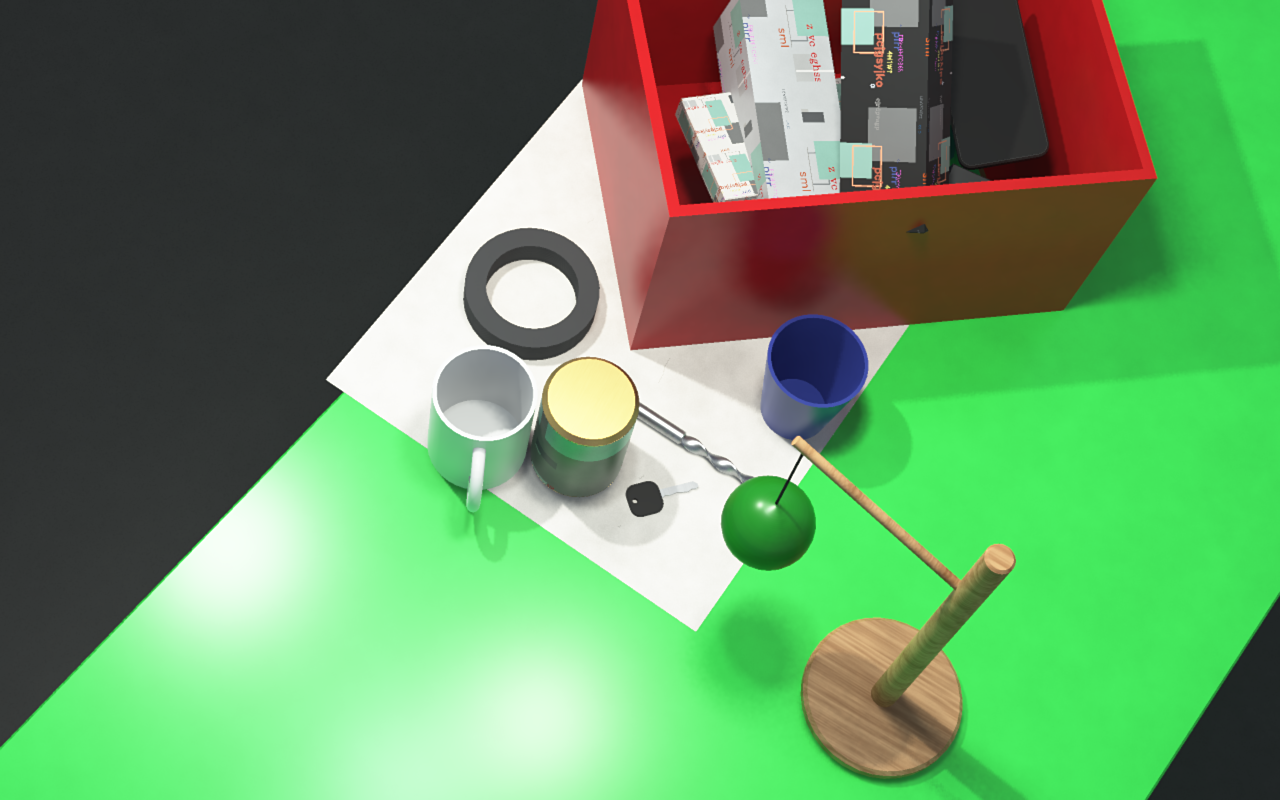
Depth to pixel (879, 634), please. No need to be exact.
5ft.

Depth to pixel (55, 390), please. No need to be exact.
8ft.

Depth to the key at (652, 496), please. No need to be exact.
5ft.

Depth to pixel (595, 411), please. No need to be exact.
5ft.

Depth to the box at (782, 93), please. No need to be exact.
5ft.

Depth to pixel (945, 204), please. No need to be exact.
5ft.

